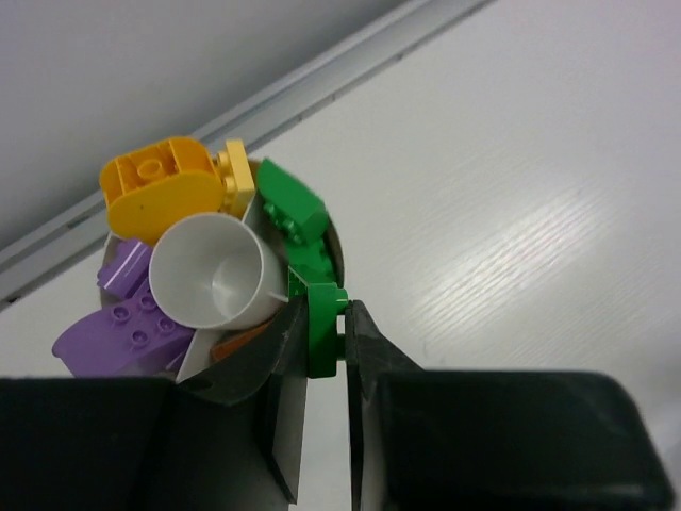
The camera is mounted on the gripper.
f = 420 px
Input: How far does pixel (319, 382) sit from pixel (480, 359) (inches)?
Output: ~4.9 inches
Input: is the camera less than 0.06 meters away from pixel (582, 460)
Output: Yes
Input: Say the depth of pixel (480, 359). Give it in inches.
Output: ~12.6 inches
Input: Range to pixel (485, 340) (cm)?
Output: ~32.1 centimeters
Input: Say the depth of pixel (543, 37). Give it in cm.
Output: ~35.9 centimeters
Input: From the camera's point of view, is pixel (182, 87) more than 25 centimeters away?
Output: Yes
